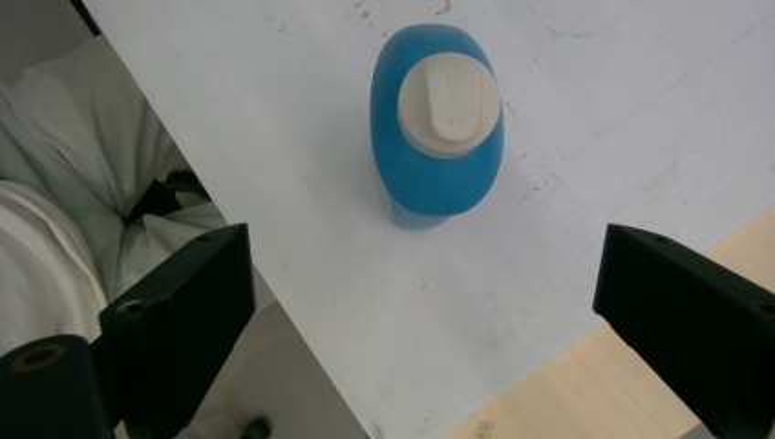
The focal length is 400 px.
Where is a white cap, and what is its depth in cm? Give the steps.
Position in the image: (448, 96)
Opposite edges: (449, 53), (449, 158)
Size in pixels = 158 - 53 = 105 px
Real size ≈ 3.2 cm
Distance = focal length · real size / size in pixels = 400 · 3.2 / 105 = 12.2 cm
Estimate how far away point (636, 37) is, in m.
0.322
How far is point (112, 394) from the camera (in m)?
0.062
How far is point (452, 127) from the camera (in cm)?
11.6
